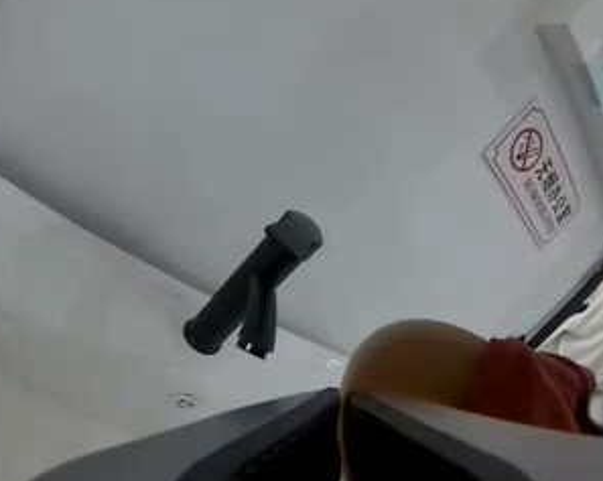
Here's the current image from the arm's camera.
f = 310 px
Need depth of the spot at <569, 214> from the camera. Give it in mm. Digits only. 432
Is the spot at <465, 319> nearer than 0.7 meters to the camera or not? Yep
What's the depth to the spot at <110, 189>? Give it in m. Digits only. 0.312
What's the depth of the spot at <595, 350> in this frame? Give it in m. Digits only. 0.628
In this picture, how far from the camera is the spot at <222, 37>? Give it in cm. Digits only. 26.1
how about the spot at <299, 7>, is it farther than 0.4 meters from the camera Nope
